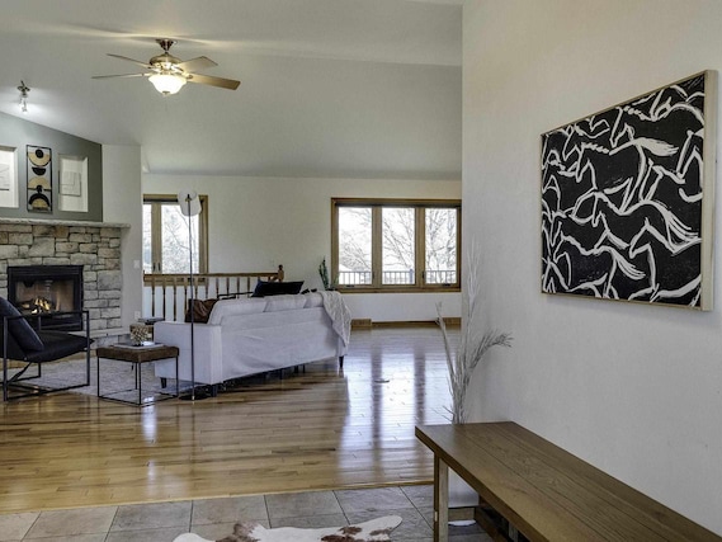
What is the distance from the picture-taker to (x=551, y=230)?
2.64 metres

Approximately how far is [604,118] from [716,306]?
83 cm

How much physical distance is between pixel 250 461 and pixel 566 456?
2.16 metres

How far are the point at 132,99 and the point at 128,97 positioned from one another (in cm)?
7

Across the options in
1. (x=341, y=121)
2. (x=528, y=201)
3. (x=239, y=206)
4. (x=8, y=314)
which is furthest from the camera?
(x=239, y=206)

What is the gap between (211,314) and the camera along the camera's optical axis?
5.84 metres

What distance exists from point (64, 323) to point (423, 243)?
19.8 ft

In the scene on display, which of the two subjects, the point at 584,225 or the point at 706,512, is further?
the point at 584,225

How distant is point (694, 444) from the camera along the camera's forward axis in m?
1.86

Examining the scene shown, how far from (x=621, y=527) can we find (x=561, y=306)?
989mm

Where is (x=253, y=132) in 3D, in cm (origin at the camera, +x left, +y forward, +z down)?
(157, 902, -201)

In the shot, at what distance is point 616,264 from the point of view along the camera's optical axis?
2.20 m

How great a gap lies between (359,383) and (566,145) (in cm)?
423

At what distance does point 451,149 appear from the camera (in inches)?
392

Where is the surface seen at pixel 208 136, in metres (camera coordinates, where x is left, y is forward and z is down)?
(2.22, 9.04, -1.96)

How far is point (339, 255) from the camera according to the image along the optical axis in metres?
11.0

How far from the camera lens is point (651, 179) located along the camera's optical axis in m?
2.01

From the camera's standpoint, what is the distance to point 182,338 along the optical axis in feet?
19.1

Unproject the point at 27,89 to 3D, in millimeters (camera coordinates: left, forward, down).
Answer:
(3726, 6937, -2027)

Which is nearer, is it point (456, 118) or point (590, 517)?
point (590, 517)

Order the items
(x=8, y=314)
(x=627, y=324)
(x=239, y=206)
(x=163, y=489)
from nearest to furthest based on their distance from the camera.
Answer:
(x=627, y=324) → (x=163, y=489) → (x=8, y=314) → (x=239, y=206)

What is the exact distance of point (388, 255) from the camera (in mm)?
11208

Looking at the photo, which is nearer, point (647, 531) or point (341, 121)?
point (647, 531)
